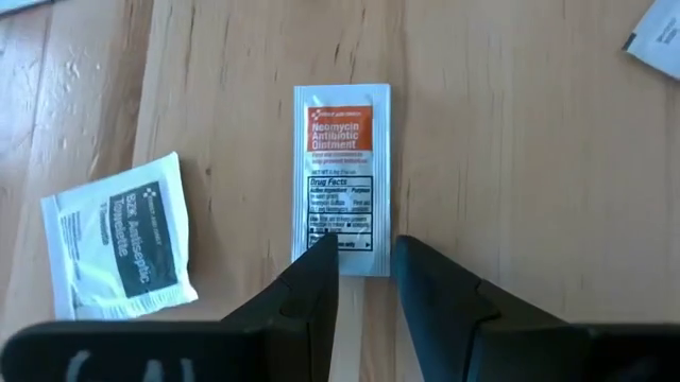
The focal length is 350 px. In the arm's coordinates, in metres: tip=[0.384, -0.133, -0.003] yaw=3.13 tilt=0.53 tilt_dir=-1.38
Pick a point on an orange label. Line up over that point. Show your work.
Orange label: at (340, 128)
Where the gripper would land: (374, 253)
Error right in the picture: about -0.010 m
Error up in the picture: about 0.040 m
Picture right, in the arm's axes = (cos(yaw), sin(yaw)) = (cos(3.13), sin(3.13)) = (-1.000, 0.012)
Picture up, in the arm's axes = (-sin(yaw), cos(yaw)) = (-0.012, -1.000)
Move = error right * picture right + error up * picture up = -0.010 * (-1.000, 0.012) + 0.040 * (-0.012, -1.000) = (0.010, -0.040) m
Target = tip + move = (0.384, -0.133) + (0.010, -0.040) = (0.394, -0.173) m
Length of the move = sqrt(0.010^2 + (-0.040)^2) = 0.041 m
Lined up before the move (within 0.02 m)? 0.041 >= 0.02, so no
